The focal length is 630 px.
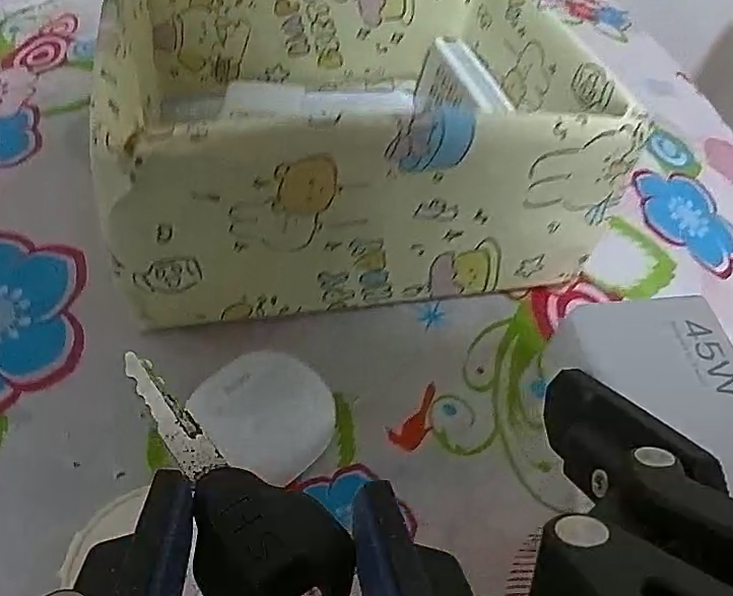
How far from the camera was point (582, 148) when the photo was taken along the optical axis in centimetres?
20.5

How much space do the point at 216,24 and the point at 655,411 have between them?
0.261 metres

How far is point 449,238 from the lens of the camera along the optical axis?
227mm

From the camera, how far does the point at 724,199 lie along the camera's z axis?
0.360 metres

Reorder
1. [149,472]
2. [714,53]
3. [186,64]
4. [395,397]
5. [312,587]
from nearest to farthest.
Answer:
[312,587]
[149,472]
[395,397]
[186,64]
[714,53]

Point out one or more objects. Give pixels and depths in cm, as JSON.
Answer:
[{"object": "black-headed metal key", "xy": [271, 555], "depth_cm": 10.5}]

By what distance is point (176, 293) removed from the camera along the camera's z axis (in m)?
0.214

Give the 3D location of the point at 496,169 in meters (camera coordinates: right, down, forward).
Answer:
(0.044, -0.042, 0.201)

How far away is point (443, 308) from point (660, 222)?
0.518 feet

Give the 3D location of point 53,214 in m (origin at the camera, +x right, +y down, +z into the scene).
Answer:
(-0.146, -0.041, 0.266)

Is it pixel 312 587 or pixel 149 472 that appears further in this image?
pixel 149 472

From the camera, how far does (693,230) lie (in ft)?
1.090

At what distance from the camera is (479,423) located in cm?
23.5

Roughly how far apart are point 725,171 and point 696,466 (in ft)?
1.223

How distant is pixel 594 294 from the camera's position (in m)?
0.286

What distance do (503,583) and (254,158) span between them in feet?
0.530

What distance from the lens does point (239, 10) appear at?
27.8 cm

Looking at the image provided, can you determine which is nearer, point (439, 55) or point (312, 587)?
point (312, 587)
